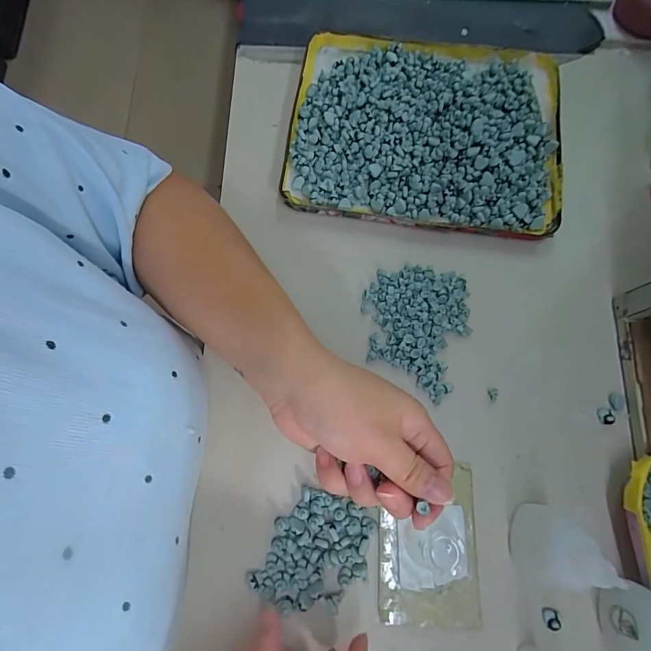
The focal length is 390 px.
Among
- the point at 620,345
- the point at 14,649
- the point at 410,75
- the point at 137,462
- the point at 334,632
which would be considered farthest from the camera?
the point at 410,75

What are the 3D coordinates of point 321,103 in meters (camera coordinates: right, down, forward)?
(-0.004, -0.211, 0.373)

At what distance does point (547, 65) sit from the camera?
397mm

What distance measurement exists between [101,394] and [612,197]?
0.439 m

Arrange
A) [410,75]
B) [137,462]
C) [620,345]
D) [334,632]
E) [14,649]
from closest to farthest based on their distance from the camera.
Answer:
[14,649], [137,462], [334,632], [620,345], [410,75]

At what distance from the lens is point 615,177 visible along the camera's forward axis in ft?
1.200

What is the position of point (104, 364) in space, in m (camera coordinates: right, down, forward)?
(-0.118, 0.021, 0.210)

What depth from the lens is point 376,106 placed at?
1.196 feet

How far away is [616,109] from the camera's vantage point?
395 mm

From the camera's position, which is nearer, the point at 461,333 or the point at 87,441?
the point at 87,441

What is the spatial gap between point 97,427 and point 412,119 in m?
0.354

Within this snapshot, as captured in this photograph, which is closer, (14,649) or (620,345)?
(14,649)

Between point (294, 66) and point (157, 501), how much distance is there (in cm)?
42.0

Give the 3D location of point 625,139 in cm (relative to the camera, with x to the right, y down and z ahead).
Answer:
(29.5, -18.3, 38.6)

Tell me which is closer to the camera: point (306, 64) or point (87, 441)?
point (87, 441)

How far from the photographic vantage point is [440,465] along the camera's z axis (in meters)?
0.235

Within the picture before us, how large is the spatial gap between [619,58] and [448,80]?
208 mm

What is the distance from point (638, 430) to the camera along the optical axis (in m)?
0.302

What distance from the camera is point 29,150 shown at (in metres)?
0.210

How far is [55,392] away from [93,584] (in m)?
0.096

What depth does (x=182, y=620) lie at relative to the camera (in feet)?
0.889

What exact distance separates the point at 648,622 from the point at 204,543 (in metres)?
0.289

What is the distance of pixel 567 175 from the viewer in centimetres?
35.2
